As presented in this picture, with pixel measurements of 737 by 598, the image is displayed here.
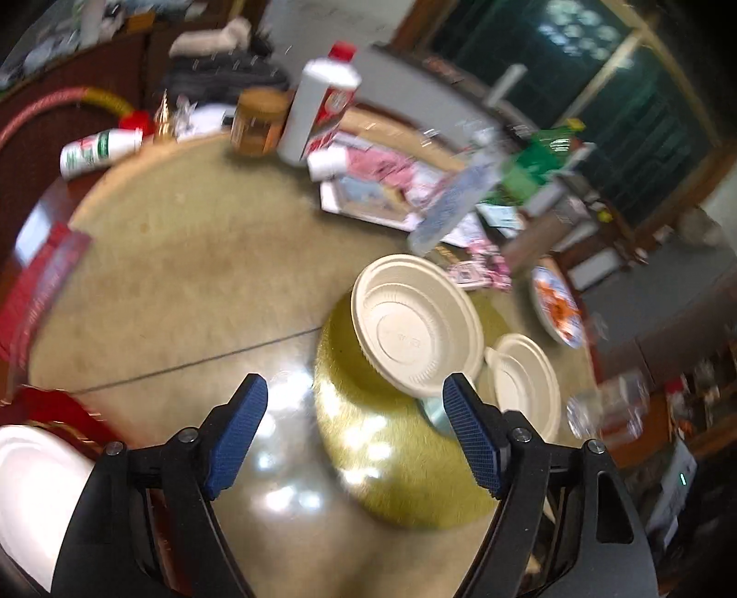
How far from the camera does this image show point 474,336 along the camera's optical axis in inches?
11.17

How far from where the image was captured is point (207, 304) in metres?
0.26

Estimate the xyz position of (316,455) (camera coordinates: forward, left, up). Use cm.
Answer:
(23.3, 3.5, -14.2)

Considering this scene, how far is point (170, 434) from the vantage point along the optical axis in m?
0.19

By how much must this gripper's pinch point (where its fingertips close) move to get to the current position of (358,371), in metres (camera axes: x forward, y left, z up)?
(0.136, -0.004, -0.033)

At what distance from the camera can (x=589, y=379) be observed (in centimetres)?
50.3

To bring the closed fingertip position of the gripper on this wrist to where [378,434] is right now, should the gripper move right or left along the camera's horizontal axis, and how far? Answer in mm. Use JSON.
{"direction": "right", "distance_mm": 23}

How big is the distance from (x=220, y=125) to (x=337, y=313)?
39.0 cm

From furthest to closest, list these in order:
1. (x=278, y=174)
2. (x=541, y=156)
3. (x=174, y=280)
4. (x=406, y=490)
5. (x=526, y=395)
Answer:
(x=541, y=156), (x=278, y=174), (x=526, y=395), (x=174, y=280), (x=406, y=490)

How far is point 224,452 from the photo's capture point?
0.07m

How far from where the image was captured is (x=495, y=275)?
410 mm

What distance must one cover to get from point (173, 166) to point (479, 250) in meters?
0.49

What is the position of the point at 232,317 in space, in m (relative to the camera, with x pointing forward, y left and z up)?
(0.262, 0.120, -0.015)

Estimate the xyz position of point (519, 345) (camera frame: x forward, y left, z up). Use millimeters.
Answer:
(317, -211, -56)

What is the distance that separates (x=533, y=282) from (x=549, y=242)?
3.76 inches

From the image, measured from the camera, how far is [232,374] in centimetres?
23.8

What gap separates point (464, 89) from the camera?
104.4 cm

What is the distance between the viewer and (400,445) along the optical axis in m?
0.25

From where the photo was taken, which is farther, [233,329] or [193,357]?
[233,329]

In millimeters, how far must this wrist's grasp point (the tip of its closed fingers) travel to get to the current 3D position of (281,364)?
150

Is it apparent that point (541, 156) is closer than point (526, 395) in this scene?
No

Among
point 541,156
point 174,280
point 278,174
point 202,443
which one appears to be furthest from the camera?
point 541,156

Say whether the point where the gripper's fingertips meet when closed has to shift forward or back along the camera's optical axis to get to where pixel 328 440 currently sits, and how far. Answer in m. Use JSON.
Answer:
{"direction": "forward", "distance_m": 0.095}

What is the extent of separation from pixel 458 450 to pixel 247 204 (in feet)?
1.27

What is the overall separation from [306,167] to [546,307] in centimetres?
50.8

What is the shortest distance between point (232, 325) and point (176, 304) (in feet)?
0.21

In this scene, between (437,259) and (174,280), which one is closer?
(174,280)
